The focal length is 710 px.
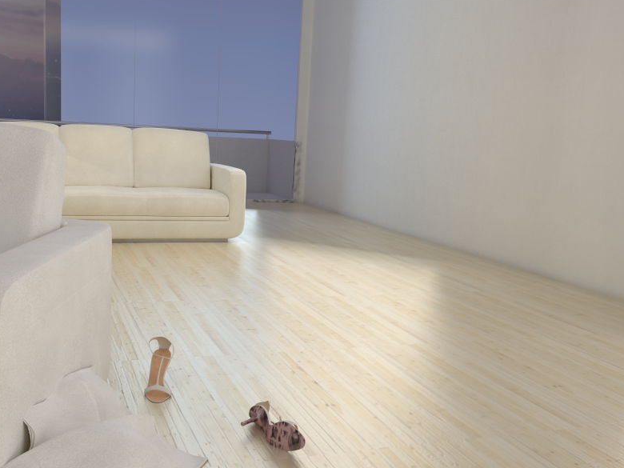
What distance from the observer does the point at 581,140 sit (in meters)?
4.54

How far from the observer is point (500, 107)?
5.30 m

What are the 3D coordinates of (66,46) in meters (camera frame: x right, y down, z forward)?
(-2.72, -2.08, 7.80)

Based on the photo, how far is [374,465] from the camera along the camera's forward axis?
1892mm

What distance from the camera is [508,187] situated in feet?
17.1

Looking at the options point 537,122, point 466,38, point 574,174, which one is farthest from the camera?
point 466,38

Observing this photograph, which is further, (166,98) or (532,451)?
(166,98)

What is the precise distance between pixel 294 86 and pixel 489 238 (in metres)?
4.19

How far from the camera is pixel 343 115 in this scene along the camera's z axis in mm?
7893

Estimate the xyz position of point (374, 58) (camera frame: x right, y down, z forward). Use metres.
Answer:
(0.62, -1.75, 7.19)

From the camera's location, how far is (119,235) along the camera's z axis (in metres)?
5.20

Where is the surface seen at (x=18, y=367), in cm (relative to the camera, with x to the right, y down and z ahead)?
(-56, 25, 131)

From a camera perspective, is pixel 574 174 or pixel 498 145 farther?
pixel 498 145

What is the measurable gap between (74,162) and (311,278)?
240 centimetres

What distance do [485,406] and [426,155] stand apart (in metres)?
4.11

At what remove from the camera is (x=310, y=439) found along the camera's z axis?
2023 mm

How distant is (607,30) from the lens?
4350 mm

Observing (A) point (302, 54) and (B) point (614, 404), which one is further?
(A) point (302, 54)

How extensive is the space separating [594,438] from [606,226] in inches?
96.2

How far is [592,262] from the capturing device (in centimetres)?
444

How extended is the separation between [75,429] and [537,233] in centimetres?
407

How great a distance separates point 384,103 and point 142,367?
4972 mm

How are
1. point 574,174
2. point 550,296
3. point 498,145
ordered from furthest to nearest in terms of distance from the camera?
point 498,145
point 574,174
point 550,296
